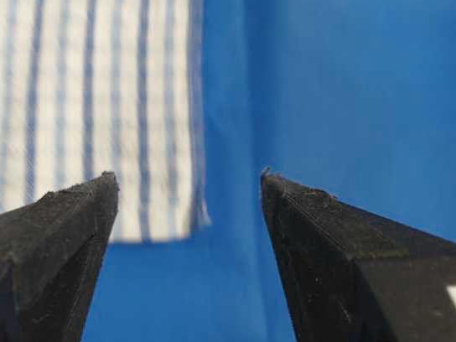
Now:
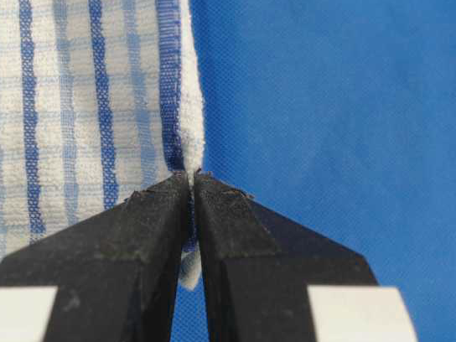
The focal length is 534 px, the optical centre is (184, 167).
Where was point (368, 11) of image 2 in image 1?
[382, 99]
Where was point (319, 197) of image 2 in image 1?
hidden
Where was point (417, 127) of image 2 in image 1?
[417, 187]
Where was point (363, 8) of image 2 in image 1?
[378, 97]
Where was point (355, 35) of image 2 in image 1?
[372, 116]
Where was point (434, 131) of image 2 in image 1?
[431, 191]
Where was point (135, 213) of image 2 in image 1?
on the gripper
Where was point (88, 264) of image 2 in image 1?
on the gripper
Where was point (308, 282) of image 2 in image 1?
on the gripper
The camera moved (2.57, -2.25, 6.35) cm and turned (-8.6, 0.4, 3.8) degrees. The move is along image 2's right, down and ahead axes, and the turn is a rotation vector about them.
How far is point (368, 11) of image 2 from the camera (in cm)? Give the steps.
In image 1: (382, 99)
Lens distortion: small
With the camera's turn undone = (382, 99) rotated by (8.6, -0.4, -3.8) degrees = (376, 2)
Disparity in y = 2 - 11 = -9 px, too small to triangulate
Depth by eye ≈ 20.1 cm
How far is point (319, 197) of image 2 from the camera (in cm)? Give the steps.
In image 1: hidden, so can't triangulate
Depth by eye ≈ 19.7 cm
